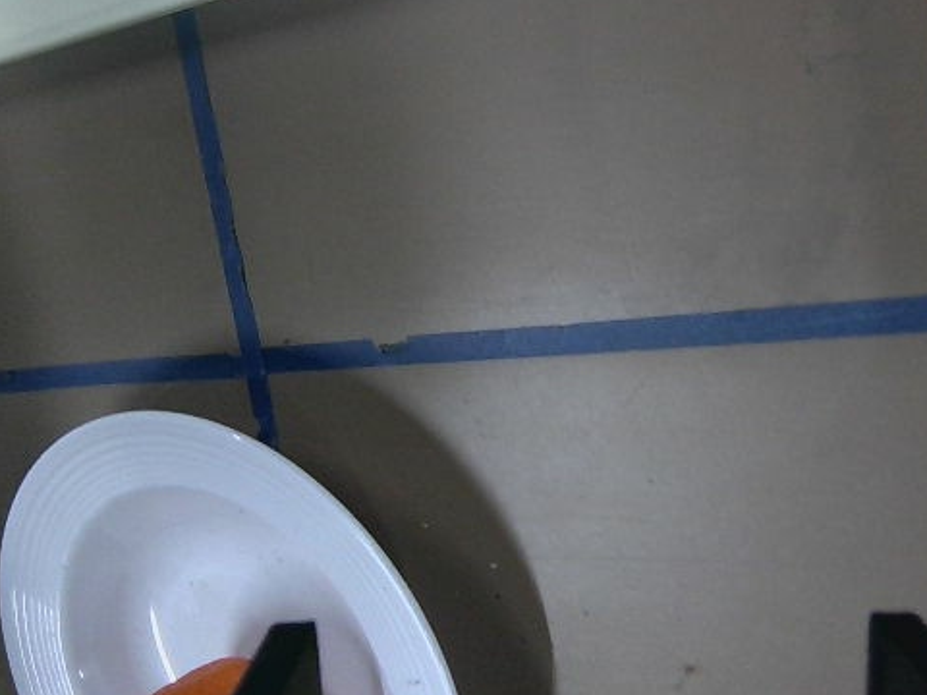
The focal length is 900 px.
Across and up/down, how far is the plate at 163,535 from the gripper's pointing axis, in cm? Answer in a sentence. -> To center the plate at 163,535 on the tool axis, the gripper moves 15.3 cm to the left and 5.1 cm down.
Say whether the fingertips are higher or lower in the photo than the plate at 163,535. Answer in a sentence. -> In the photo, the fingertips appear lower than the plate at 163,535.
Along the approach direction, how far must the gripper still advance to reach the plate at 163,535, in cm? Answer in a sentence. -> The forward offset of the plate at 163,535 from the gripper's fingertips along the gripper's pointing direction is 18.7 cm.
